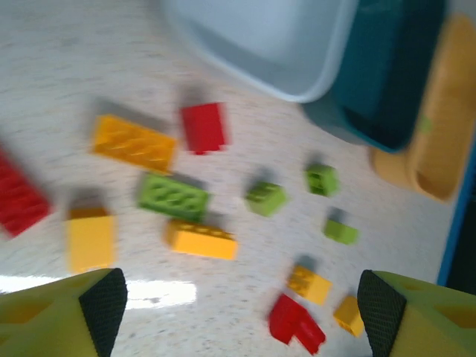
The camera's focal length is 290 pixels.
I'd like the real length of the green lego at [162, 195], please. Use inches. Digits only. 2.5
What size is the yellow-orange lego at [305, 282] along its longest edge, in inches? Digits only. 1.9
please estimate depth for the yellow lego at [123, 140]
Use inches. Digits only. 8.8
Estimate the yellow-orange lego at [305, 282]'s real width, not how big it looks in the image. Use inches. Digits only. 1.2
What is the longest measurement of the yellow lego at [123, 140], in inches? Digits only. 2.4
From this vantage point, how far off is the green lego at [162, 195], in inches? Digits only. 10.1
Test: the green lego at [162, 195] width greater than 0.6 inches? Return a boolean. True
